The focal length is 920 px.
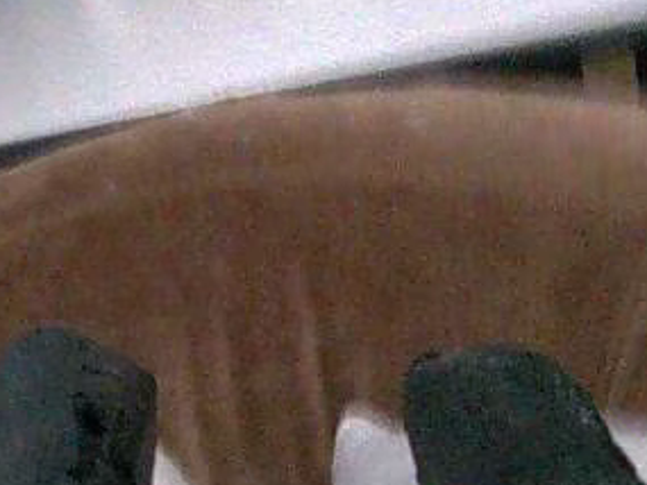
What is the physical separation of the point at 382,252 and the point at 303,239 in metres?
0.043

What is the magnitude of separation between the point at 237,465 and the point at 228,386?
1.63 inches

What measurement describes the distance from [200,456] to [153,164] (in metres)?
0.170

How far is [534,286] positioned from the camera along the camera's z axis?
41.9cm

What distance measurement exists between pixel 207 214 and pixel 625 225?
0.206 meters

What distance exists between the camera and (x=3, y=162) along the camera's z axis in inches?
25.69

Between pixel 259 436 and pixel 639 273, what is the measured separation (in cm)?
19.4

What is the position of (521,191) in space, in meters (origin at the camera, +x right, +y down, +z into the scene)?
(0.090, -0.023, 0.441)

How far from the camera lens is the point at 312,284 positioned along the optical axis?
1.518 ft

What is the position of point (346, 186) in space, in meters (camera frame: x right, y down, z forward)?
(0.011, -0.028, 0.475)

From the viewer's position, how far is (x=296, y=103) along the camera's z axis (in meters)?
0.540

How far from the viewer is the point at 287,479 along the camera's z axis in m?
0.463

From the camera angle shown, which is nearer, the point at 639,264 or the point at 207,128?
the point at 639,264

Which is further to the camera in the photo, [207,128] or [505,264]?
[207,128]

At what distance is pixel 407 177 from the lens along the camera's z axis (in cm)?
46.5

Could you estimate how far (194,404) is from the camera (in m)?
0.478

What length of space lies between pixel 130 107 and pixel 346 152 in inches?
8.50

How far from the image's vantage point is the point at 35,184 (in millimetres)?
555

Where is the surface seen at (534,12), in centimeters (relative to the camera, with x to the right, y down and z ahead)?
(12.5, -13.8, 58.4)

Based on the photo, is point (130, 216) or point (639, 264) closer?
point (639, 264)

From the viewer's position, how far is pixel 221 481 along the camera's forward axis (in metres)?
0.474
